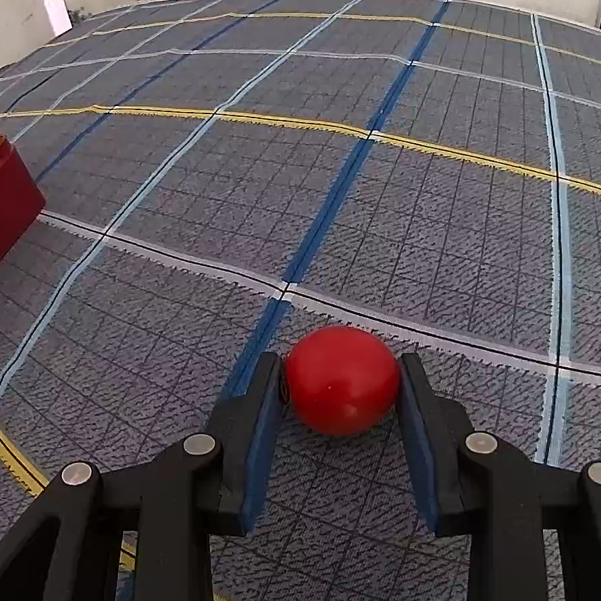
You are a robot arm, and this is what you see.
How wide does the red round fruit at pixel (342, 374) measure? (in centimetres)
About 2.9 centimetres.
